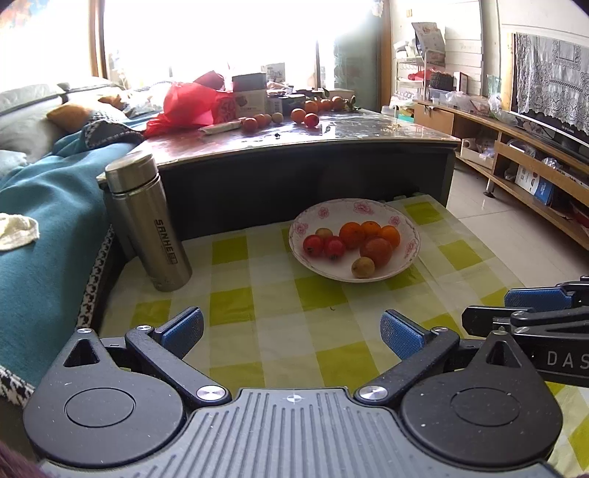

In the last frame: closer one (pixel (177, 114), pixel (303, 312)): pixel (303, 312)
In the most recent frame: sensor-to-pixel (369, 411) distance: 0.2 ft
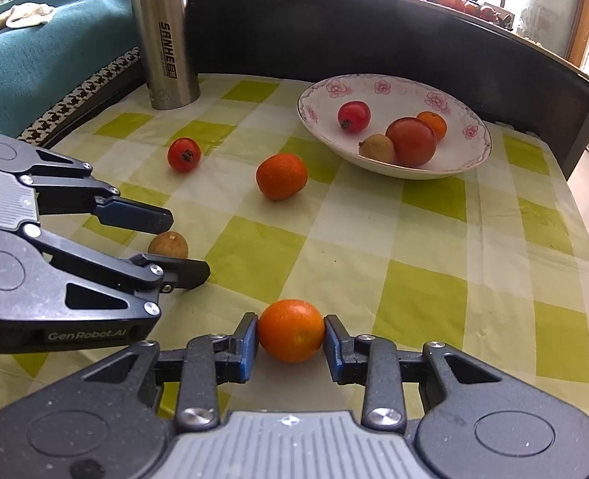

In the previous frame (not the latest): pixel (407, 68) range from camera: 5.9 ft
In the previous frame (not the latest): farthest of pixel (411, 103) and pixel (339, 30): pixel (339, 30)
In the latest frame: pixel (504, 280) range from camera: 0.6 ft
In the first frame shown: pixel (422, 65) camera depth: 5.2 ft
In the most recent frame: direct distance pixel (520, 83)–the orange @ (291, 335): 1.2 ft
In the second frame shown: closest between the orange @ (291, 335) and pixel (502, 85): the orange @ (291, 335)
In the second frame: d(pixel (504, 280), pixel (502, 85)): 0.8 ft
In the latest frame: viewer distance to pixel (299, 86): 1.2 ft
